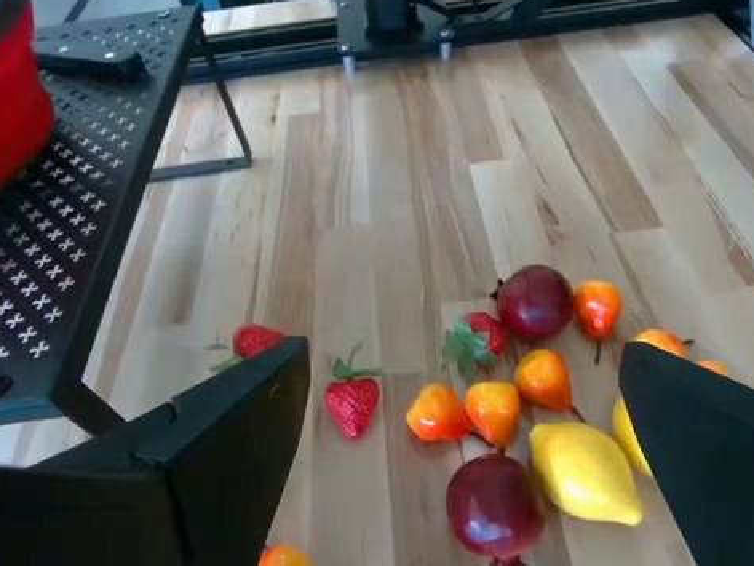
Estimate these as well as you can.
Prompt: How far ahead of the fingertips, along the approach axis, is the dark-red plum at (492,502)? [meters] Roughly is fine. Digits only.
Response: 0.10

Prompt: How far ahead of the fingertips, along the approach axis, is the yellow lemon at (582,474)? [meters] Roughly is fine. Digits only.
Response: 0.11

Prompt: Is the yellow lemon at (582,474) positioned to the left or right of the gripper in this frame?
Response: right

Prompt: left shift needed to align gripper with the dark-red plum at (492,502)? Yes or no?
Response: no

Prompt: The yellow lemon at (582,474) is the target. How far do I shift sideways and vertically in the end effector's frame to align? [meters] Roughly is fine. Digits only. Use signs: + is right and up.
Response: 0.07, -0.12

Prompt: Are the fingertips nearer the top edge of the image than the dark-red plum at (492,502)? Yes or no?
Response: yes

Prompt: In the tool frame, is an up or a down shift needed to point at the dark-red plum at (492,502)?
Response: down

